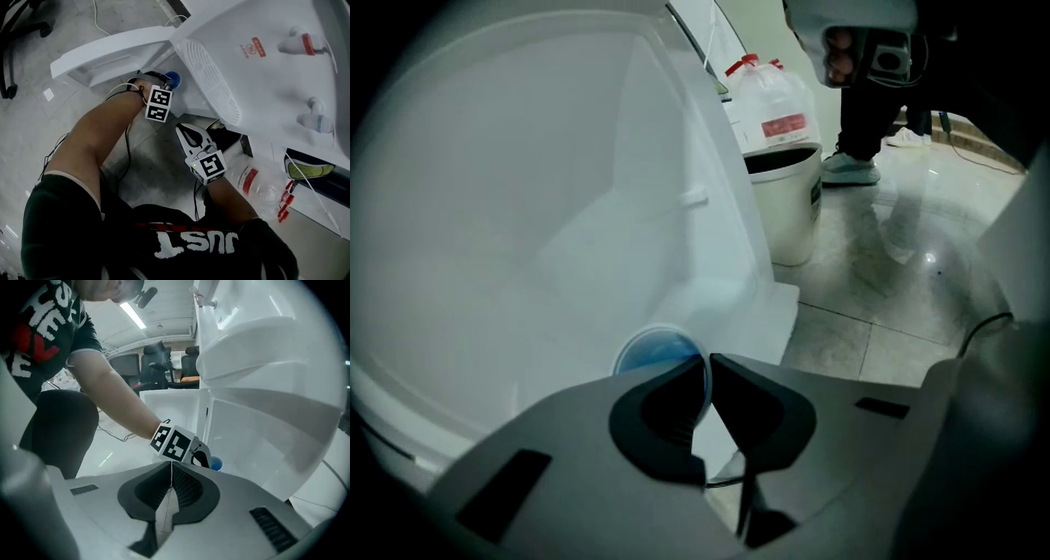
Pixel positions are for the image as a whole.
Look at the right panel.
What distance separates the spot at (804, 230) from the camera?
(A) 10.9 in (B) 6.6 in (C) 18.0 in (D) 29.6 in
(A)
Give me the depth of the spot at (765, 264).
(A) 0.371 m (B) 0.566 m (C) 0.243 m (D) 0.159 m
(C)
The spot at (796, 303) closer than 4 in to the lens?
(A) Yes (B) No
(B)
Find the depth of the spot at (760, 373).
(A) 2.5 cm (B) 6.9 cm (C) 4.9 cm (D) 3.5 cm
(B)
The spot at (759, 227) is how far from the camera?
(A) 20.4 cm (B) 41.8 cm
(A)
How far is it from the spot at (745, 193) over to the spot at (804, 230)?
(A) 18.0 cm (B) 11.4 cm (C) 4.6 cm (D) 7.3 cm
(A)
